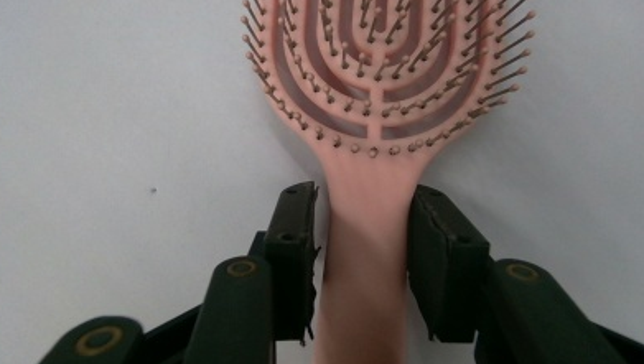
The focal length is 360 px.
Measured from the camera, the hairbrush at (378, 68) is 7.9 cm away.
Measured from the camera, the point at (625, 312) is 11.1 cm away.
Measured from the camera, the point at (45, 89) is 11.6 cm away.
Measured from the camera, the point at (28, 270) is 12.0 cm away.
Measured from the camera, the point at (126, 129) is 11.5 cm away.
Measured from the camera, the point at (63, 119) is 11.6 cm away.
